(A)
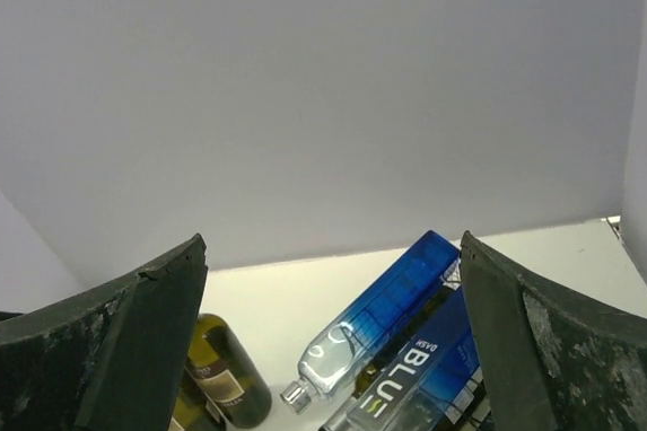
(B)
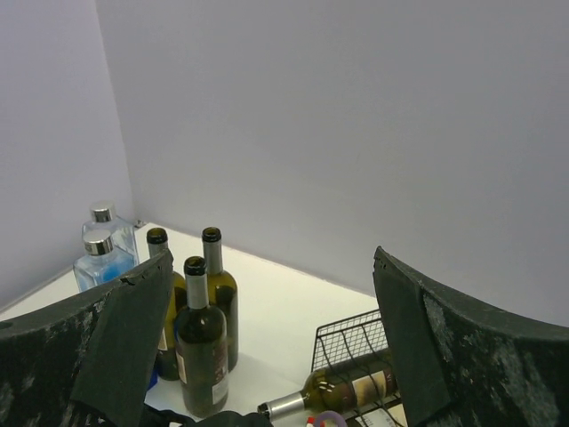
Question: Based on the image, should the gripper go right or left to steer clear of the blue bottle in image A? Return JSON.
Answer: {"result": "left"}

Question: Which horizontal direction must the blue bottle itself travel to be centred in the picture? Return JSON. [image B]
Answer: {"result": "right"}

